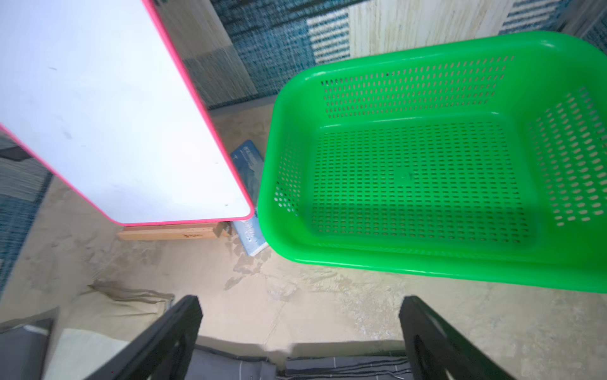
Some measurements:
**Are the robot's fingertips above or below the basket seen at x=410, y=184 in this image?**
The robot's fingertips appear below the basket seen at x=410, y=184 in the image.

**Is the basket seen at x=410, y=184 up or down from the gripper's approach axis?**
You'd move down.

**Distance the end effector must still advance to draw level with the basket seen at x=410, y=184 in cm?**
The basket seen at x=410, y=184: 23.2 centimetres.

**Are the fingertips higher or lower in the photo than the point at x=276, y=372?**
In the photo, the fingertips appear higher than the point at x=276, y=372.

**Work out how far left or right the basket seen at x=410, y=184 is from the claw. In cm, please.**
Roughly 16.5 centimetres right.

